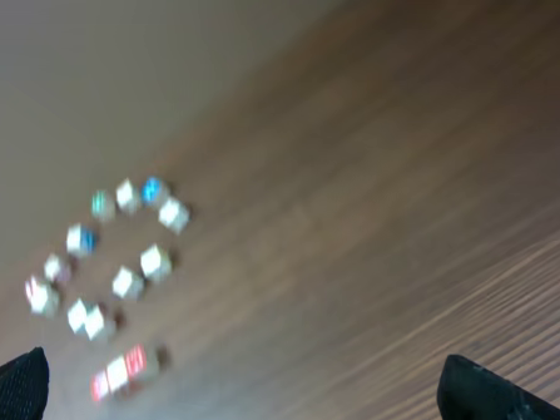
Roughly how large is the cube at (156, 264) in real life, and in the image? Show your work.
Physical size ≈ 4.6 cm
Edge pixels: (146, 251), (165, 276)
Size in pixels = √((165 - 146)² + (276 - 251)²) = 31 px
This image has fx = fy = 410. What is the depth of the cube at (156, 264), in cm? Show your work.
Depth = focal length · physical size / size in pixels = 410 · 4.6 / 31 = 60.8 cm
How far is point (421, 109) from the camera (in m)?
0.532
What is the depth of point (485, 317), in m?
0.391
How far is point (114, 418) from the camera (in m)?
0.532
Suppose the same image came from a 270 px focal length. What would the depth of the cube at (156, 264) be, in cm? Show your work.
Depth = focal length · physical size / size in pixels = 270 · 4.6 / 31 = 40.1 cm
